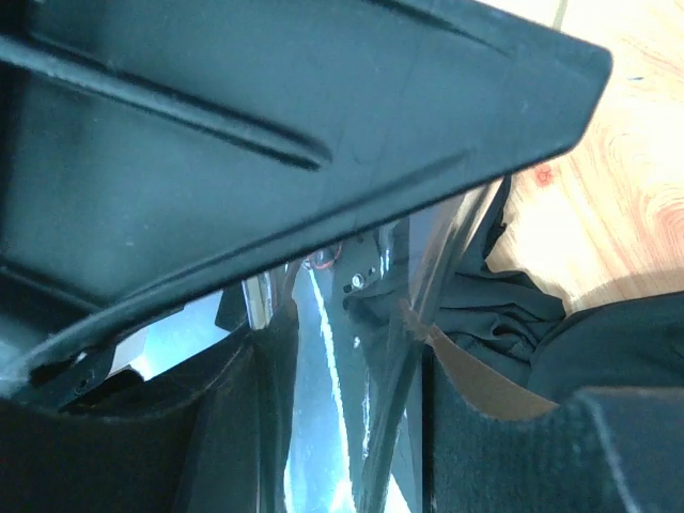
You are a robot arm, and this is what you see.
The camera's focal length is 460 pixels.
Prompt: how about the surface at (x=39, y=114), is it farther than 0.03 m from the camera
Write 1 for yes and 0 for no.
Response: 1

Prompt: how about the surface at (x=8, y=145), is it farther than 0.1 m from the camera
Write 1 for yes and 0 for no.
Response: 0

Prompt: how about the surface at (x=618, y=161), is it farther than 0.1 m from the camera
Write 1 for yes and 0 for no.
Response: 1

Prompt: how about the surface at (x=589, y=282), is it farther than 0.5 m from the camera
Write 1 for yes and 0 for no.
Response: 0

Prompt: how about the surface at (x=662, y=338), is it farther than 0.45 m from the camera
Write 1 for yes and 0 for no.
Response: 0

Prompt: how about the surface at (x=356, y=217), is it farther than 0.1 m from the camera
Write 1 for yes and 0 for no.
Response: 0

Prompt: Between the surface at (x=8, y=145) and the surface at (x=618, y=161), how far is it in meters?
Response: 0.304

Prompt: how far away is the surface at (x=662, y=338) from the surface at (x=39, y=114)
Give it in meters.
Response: 0.289

